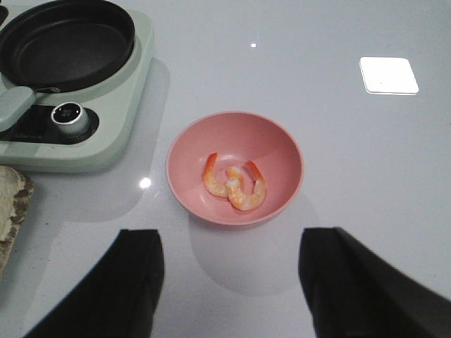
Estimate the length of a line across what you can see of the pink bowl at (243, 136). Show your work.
Physical size: about 13.2 cm
Edges: (166, 168), (303, 168)
Size in pixels = 303 - 166 = 137 px
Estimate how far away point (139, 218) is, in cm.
37.4
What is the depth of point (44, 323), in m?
0.074
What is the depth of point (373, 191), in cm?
38.7
